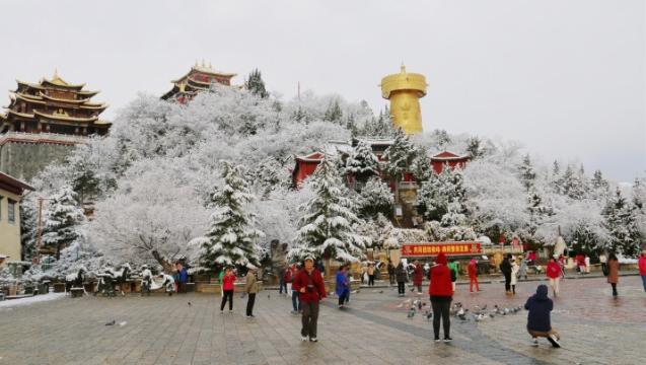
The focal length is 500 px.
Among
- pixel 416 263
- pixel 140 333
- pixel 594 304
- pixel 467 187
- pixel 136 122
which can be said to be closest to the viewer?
pixel 140 333

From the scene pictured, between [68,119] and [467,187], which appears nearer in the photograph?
[467,187]

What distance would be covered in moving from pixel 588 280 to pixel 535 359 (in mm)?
22039

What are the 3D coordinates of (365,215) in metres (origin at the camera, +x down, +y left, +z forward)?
(2.98, -3.85, 45.34)

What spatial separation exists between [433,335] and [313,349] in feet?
8.42

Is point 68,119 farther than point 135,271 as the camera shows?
Yes

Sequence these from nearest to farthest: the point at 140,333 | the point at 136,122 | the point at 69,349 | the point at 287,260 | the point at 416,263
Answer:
the point at 69,349 < the point at 140,333 < the point at 416,263 < the point at 287,260 < the point at 136,122

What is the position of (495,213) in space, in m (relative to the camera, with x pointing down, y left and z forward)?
(2.74, -15.28, 44.47)

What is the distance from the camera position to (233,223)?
89.9ft

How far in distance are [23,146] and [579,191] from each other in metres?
65.5

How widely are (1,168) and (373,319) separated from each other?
6543 centimetres

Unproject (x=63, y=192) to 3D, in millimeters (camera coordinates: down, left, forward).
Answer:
(758, 20429, 39469)

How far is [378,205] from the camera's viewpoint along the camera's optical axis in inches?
1748

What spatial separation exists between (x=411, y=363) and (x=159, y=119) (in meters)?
63.7

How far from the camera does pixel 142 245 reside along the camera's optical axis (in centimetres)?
3042

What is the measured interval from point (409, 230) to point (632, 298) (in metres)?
25.9

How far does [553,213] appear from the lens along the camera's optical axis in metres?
44.7

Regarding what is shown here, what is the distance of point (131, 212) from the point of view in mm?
30219

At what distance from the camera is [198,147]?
59.6m

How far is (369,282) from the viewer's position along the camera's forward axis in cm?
2805

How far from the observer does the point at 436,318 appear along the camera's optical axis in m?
8.85

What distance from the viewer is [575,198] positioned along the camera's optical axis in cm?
5269

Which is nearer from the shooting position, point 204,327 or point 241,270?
point 204,327
